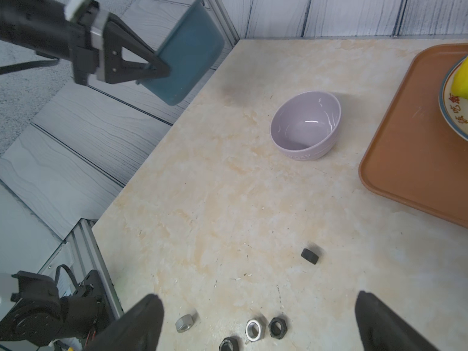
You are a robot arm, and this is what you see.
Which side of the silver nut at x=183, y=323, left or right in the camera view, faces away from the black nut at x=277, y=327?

left

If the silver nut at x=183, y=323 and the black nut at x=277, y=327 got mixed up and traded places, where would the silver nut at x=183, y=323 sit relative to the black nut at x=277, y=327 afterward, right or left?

right

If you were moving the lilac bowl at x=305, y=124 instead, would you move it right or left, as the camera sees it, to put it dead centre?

left

